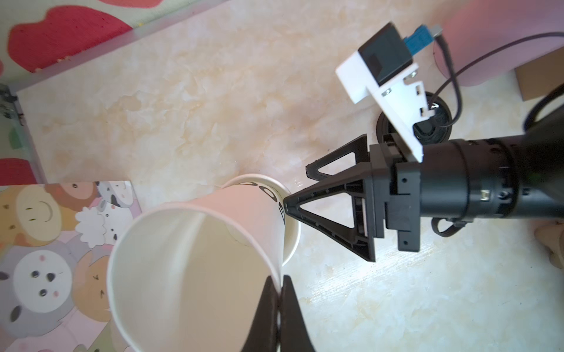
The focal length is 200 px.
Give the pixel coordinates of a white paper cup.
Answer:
[195, 259]

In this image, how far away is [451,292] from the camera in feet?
0.999

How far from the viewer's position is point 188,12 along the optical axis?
1.050 feet

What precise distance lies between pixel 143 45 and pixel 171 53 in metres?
0.045

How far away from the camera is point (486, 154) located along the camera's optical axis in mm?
136

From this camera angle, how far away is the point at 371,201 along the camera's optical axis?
135 mm

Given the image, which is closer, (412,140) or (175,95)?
(412,140)

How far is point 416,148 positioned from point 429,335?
32.8cm

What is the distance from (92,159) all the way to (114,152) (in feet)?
0.121

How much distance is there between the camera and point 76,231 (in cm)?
21.1

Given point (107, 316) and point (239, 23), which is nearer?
point (107, 316)

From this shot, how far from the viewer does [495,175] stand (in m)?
0.129

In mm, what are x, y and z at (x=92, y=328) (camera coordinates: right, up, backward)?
(-186, -147, -197)

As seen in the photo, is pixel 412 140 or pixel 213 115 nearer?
pixel 412 140

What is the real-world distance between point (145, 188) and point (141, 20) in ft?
0.847

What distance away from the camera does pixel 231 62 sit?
0.312 m

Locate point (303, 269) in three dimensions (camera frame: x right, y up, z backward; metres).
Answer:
(0.040, -0.141, -0.307)

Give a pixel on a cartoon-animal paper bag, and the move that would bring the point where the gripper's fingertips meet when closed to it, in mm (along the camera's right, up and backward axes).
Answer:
(46,244), offset (-216, -12, -88)

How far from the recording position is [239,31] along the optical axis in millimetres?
312
